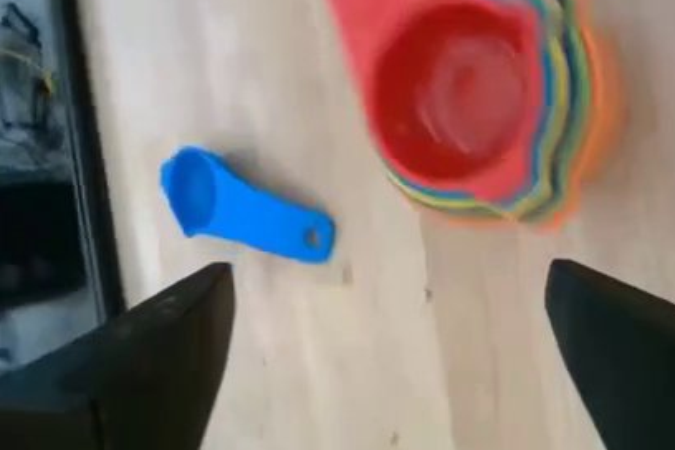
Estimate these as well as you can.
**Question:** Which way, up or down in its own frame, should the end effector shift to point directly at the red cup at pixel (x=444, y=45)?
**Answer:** To aim directly at the red cup at pixel (x=444, y=45), the end effector must shift, in its own frame, up.

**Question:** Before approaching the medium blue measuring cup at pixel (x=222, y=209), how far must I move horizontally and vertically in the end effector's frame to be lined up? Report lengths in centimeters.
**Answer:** To center the medium blue measuring cup at pixel (x=222, y=209) on the tool axis, the gripper moves 8.3 cm to the left and 5.8 cm down.

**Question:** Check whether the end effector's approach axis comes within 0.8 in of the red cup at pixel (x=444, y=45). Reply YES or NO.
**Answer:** NO

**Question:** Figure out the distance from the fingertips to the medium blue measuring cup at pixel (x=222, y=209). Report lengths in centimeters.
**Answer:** The fingertips are 21.9 cm from the medium blue measuring cup at pixel (x=222, y=209).

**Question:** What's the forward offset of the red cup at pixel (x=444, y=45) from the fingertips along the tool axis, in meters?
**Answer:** Around 0.086 m to go.

